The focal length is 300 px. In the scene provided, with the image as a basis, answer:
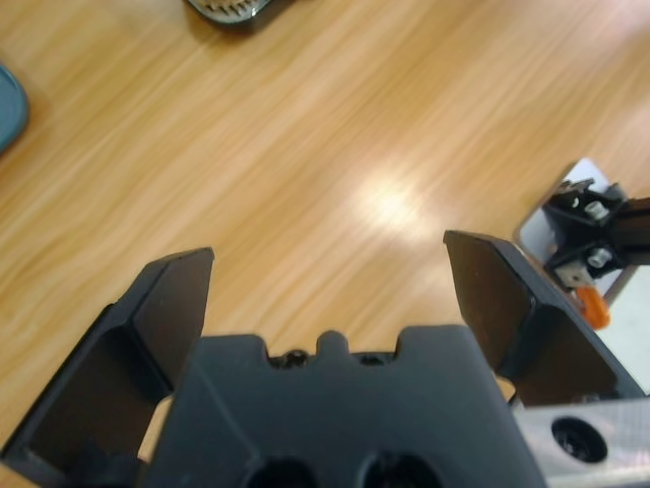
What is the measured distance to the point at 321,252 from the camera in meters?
0.268

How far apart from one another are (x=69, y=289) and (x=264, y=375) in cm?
27.4

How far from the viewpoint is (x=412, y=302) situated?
0.281m

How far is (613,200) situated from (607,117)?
11.5cm

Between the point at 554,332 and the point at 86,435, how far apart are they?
10.7cm

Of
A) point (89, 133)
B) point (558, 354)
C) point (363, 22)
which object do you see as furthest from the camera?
point (363, 22)

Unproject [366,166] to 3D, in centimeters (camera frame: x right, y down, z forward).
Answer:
(3.1, -8.8, 27.2)

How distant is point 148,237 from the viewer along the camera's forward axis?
24.7cm

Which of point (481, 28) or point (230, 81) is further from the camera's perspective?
point (481, 28)

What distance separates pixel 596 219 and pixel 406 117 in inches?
7.48

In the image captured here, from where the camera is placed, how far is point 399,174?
277 millimetres

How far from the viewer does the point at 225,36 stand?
0.252 meters

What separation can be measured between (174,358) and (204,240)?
184mm

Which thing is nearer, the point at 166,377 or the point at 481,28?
the point at 166,377

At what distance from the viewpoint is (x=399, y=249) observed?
0.912ft

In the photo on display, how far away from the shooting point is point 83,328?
241 mm

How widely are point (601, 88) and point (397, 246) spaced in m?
0.280

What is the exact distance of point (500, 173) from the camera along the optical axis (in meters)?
0.291

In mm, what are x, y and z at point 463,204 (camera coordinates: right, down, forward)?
(125, -56, 286)

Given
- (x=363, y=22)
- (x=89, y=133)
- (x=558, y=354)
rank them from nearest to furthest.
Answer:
(x=558, y=354)
(x=89, y=133)
(x=363, y=22)

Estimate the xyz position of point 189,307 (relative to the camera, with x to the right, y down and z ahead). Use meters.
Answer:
(-0.046, 0.014, 0.098)

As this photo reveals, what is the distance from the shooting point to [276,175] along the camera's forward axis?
0.261 meters
